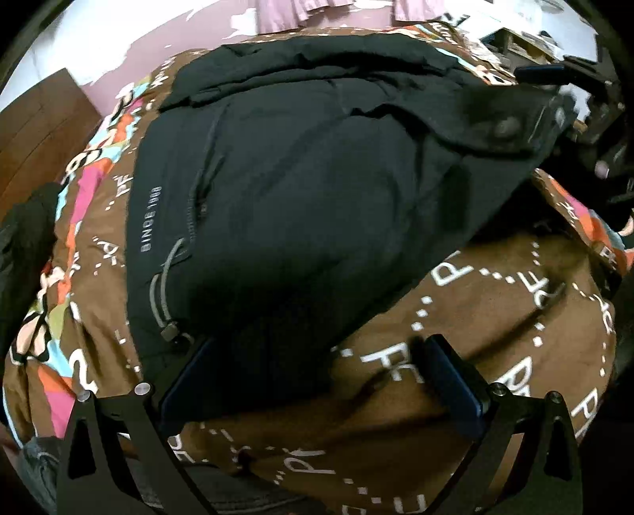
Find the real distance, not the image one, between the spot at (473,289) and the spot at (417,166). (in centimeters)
about 7.5cm
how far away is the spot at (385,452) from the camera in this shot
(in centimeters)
about 7.6cm
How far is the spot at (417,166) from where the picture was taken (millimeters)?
about 120mm
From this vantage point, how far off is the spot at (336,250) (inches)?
about 4.2in
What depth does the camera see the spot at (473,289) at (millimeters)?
about 115mm
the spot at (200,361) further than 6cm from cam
yep
